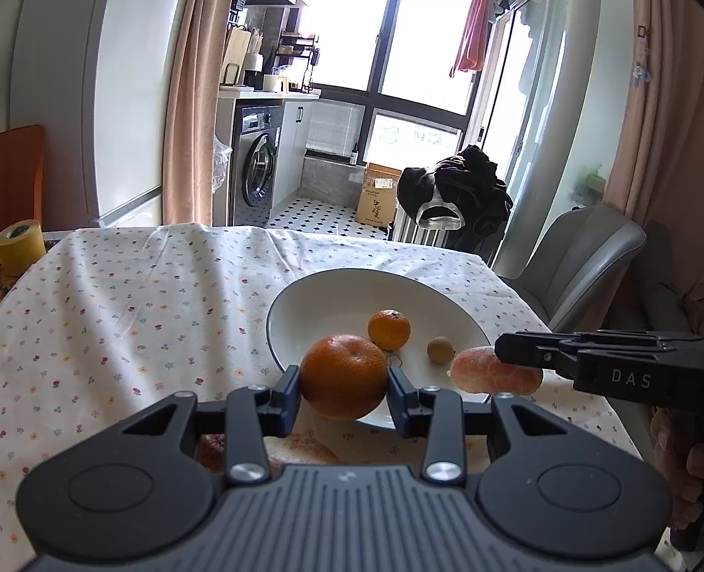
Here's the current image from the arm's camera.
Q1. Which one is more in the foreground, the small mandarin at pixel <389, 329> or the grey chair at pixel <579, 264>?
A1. the small mandarin

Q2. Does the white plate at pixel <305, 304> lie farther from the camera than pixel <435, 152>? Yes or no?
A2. no

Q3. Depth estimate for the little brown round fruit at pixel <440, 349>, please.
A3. 31.0 cm

